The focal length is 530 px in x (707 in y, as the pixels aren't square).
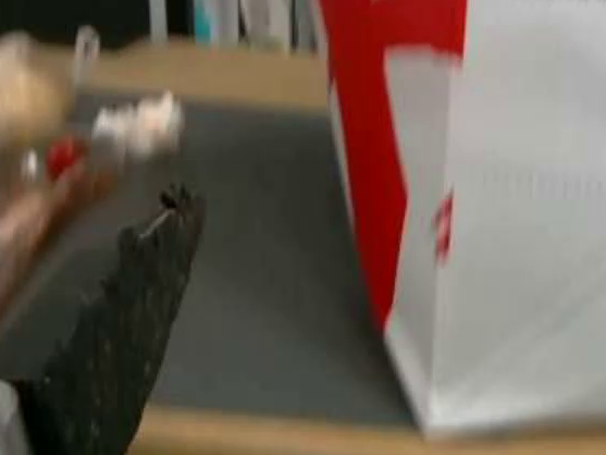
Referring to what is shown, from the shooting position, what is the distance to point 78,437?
0.084 metres

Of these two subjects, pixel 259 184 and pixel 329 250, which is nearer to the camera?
pixel 329 250

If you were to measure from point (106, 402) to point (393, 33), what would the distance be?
0.184 m

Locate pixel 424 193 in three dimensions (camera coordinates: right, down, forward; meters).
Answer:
(0.057, -0.012, 0.243)

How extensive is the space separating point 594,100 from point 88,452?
0.705 feet

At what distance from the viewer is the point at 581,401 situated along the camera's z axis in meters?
0.266

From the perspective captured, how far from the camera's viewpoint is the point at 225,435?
0.268m

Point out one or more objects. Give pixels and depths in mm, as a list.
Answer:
- takeout bag (564, 142): 221 mm

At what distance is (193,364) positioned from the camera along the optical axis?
0.969ft

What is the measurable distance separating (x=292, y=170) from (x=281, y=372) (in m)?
0.211

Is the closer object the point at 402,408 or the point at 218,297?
the point at 402,408

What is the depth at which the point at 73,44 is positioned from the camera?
78.9cm

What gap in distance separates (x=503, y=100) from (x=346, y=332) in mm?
144

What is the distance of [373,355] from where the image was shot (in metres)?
0.303

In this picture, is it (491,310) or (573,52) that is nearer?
(573,52)

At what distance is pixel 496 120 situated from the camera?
0.729 feet

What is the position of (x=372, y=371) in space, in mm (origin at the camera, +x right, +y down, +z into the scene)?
(39, 60, 293)

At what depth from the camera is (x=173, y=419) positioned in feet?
0.895
